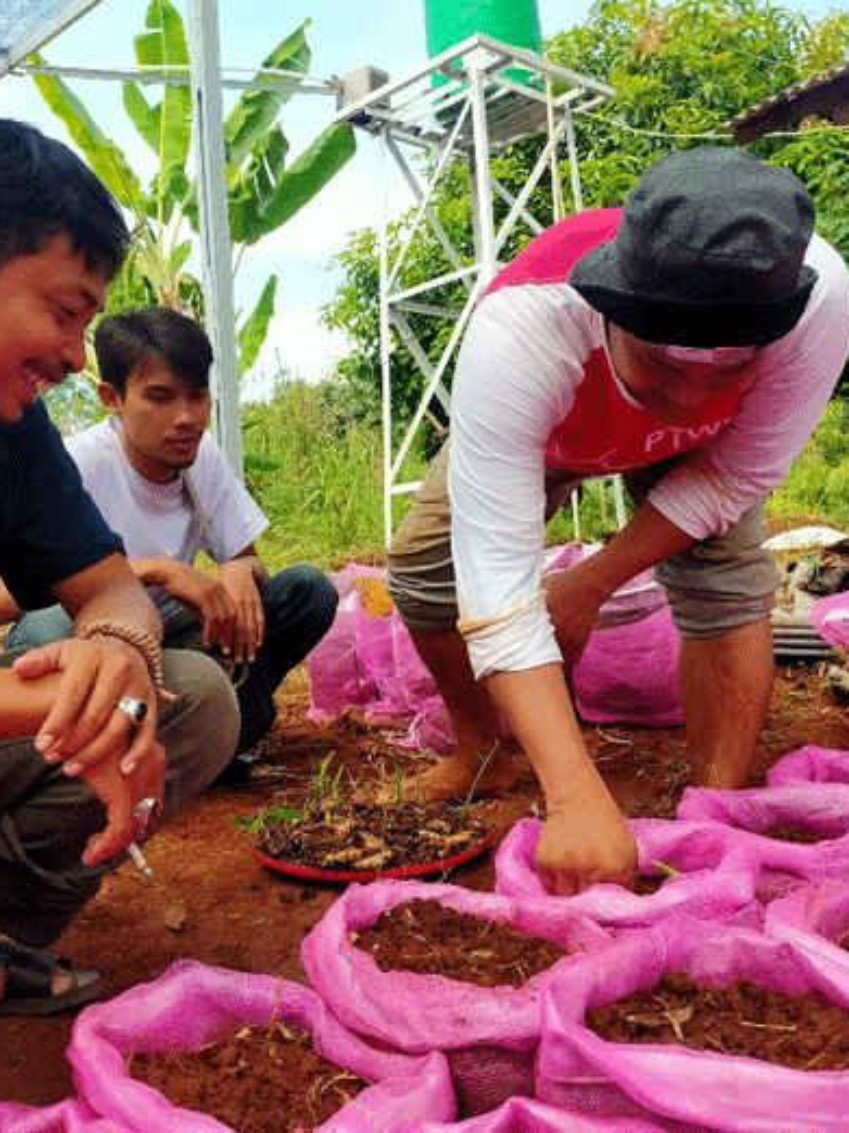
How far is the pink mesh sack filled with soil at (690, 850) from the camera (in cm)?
155.7
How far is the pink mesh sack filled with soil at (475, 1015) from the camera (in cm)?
122.5
